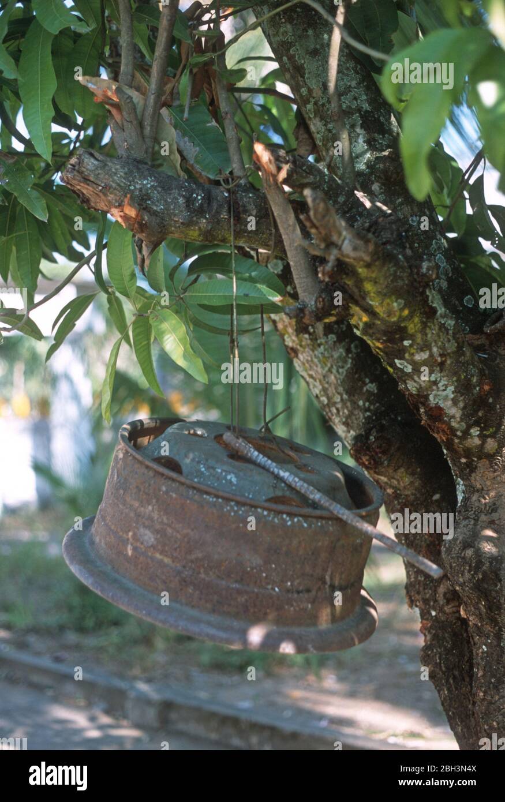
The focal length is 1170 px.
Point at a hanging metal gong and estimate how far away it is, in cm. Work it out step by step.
Pixel: (229, 541)
Edges: (102, 503), (371, 599)
Size in the image = √((371 - 102)² + (599 - 503)²) = 286 px
Real size ≈ 48.1 cm
Depth = focal length × real size / size in the image = 1170 × 48.1 / 286 = 196.8 cm
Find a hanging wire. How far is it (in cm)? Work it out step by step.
Pixel: (234, 304)
Edges: (232, 182), (237, 432)
Size in the image = √((237 - 232)² + (432 - 182)²) = 250 px
Real size ≈ 45.4 cm
Depth = focal length × real size / size in the image = 1170 × 45.4 / 250 = 212.5 cm
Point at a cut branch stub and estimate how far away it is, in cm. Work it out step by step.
Pixel: (168, 203)
Edges: (63, 174), (279, 238)
Size in the image = √((279 - 63)² + (238 - 174)²) = 225 px
Real size ≈ 42.0 cm
Depth = focal length × real size / size in the image = 1170 × 42.0 / 225 = 218.4 cm
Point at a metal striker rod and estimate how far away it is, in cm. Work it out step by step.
Pixel: (329, 503)
Edges: (223, 435), (440, 576)
Size in the image = √((440 - 223)² + (576 - 435)²) = 259 px
Real size ≈ 43.4 cm
Depth = focal length × real size / size in the image = 1170 × 43.4 / 259 = 196.1 cm
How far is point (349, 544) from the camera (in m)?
2.017
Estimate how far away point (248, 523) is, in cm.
192.6
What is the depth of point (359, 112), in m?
2.407
